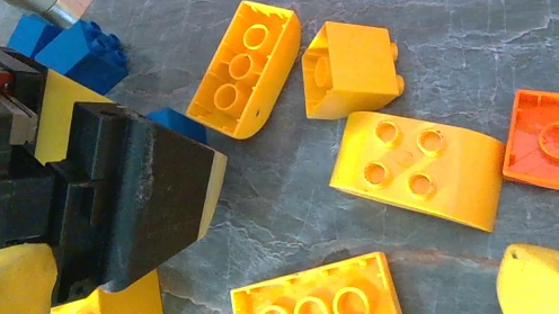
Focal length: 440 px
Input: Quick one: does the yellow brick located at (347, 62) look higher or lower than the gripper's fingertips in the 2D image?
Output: Higher.
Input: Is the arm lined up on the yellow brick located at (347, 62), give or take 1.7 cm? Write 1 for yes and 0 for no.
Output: 0
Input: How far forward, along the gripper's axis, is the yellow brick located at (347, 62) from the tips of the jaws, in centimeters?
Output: Roughly 9.6 cm.
